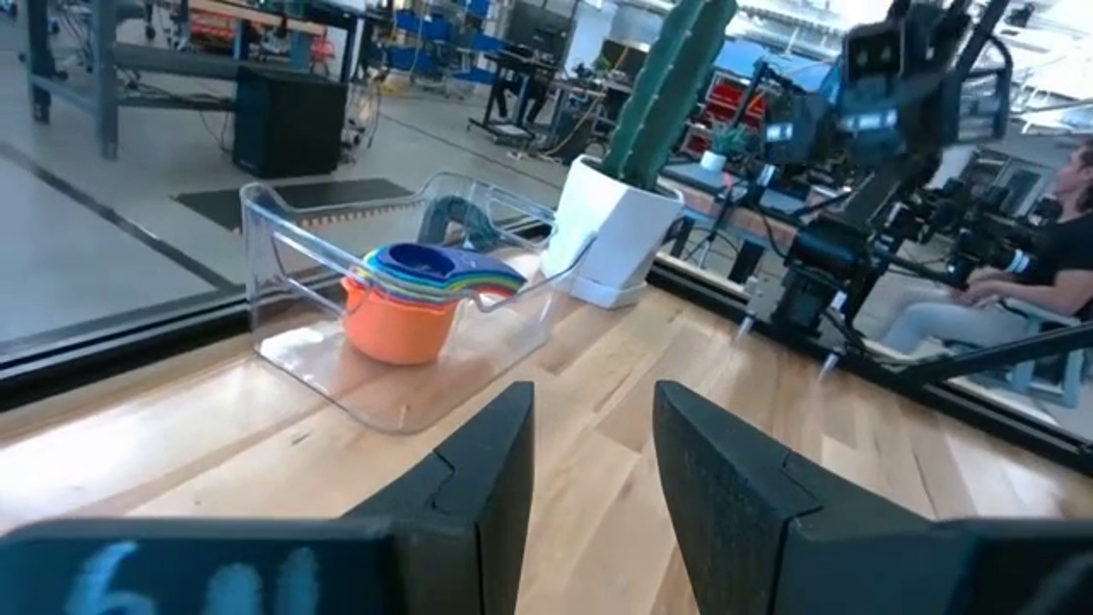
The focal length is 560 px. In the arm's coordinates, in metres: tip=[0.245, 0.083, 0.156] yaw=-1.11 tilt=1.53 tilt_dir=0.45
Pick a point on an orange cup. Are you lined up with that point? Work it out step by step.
Orange cup: pixel (397, 332)
Where the gripper would land if it went straight down: below the picture
Gap right in the picture ≈ -0.085 m
Gap up in the picture ≈ 0.256 m
Picture right, in the arm's axes = (cos(yaw), sin(yaw)) = (cos(-1.11), sin(-1.11)) = (0.445, -0.896)
Picture up, in the arm's axes = (-sin(yaw), cos(yaw)) = (0.896, 0.445)
Move = gap right · picture right + gap up · picture up = -0.085 · (0.445, -0.896) + 0.256 · (0.896, 0.445) = (0.192, 0.190) m
New position = tip + move = (0.245, 0.083) + (0.192, 0.190) = (0.437, 0.273) m
Distance to move = √(0.192² + 0.190²) = 0.270 m
Lined up (within 0.02 m)? 0.270 ≥ 0.02, so no
